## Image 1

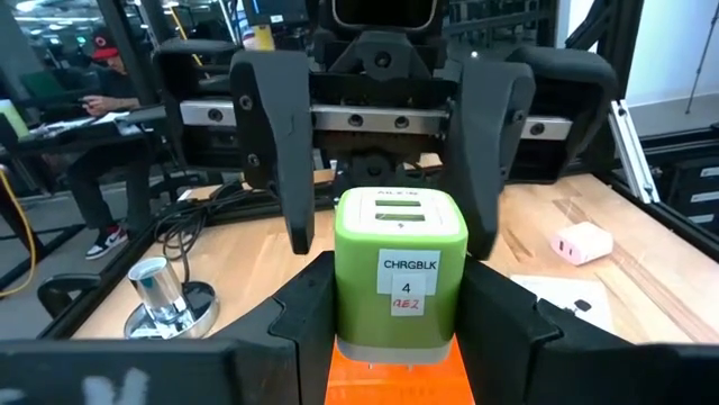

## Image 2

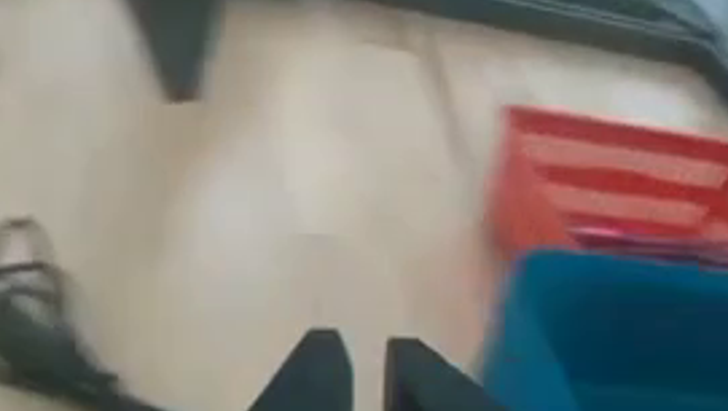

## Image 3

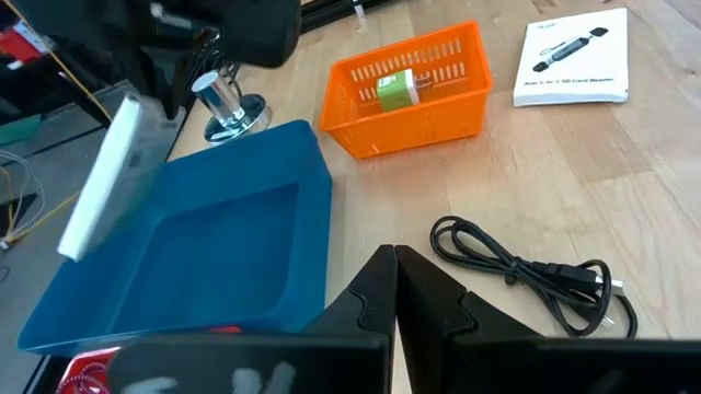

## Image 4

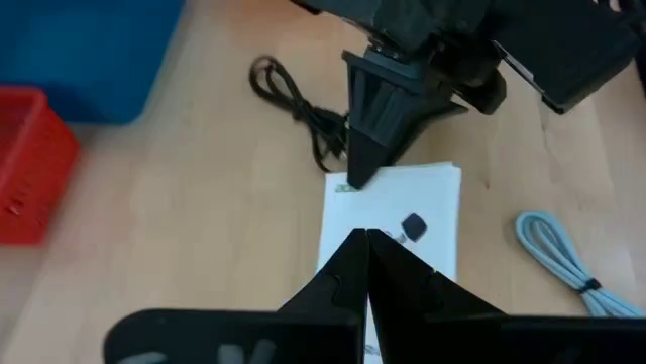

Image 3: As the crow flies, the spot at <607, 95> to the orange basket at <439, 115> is 0.14m.
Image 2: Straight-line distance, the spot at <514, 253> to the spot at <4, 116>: 0.24m.
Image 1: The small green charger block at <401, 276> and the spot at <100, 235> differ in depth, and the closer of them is the small green charger block at <401, 276>.
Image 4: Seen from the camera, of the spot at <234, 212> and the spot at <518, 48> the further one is the spot at <234, 212>.
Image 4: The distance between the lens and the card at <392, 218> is 0.20m.
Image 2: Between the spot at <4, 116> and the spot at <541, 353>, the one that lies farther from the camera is the spot at <4, 116>.
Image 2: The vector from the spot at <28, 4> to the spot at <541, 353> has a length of 0.35m.
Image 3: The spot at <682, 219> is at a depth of 0.22m.
